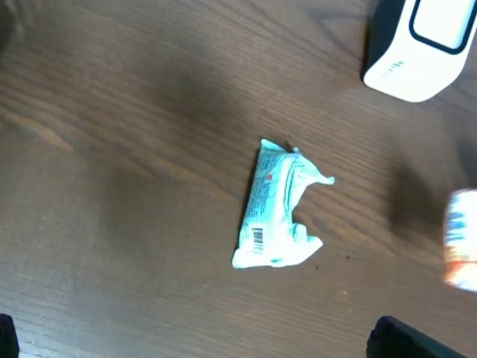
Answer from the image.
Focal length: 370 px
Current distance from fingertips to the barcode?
24.9cm
